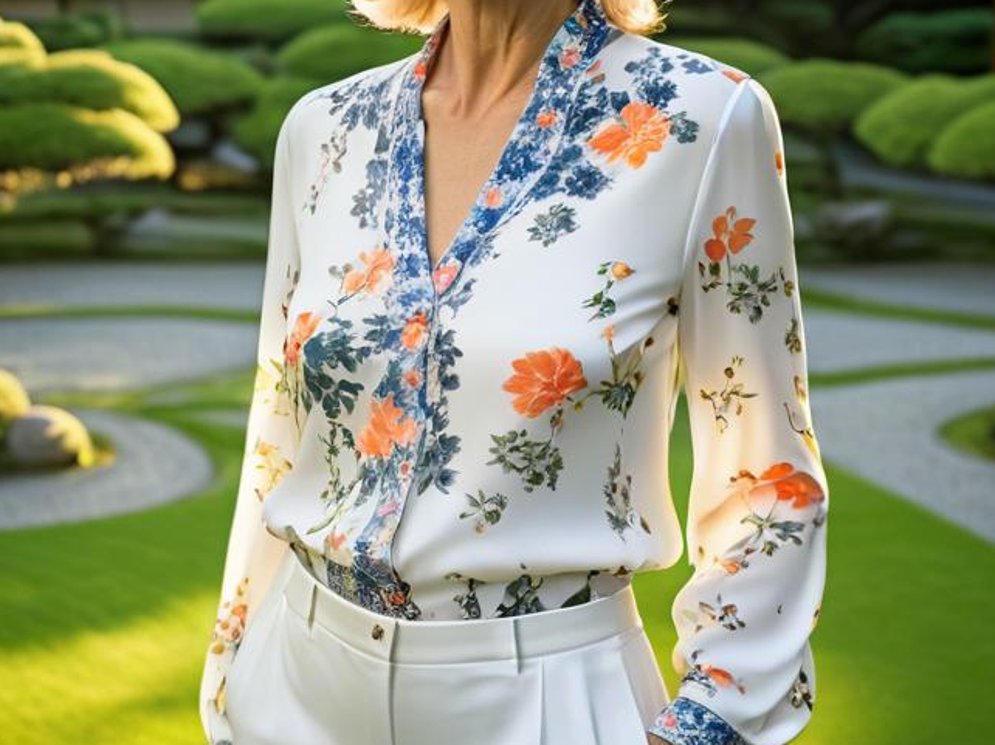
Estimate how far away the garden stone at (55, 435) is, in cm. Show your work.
Endpoints: (4, 443), (93, 443)
Physical span ≈ 30.8 cm
Apparent span = 93 - 4 = 89 px
Focal length ≈ 1940 px
Distance = focal length · physical span / apparent span = 1940 · 30.8 / 89 = 671.4 cm
